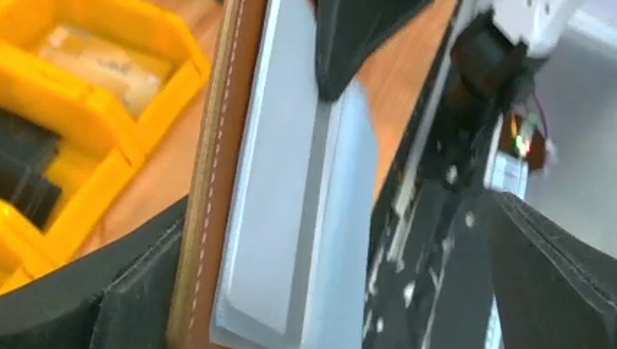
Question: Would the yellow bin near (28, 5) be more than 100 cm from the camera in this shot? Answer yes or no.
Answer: No

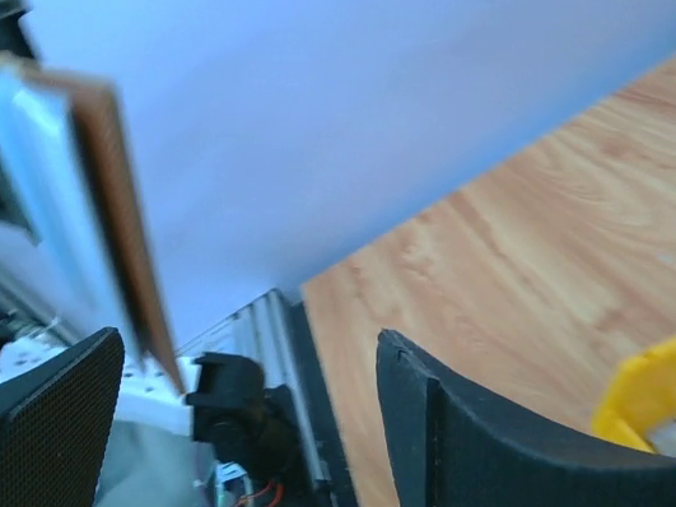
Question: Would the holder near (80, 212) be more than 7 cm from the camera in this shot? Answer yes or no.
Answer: Yes

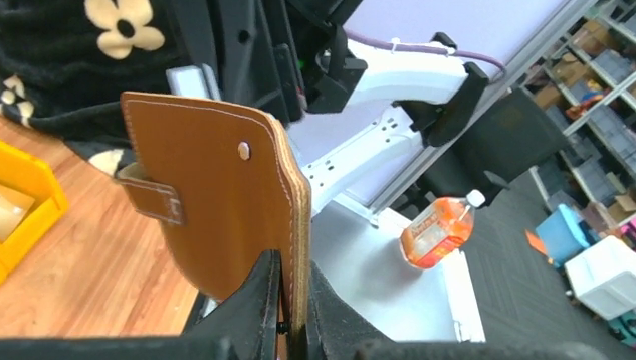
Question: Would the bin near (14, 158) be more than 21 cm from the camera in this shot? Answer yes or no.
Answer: Yes

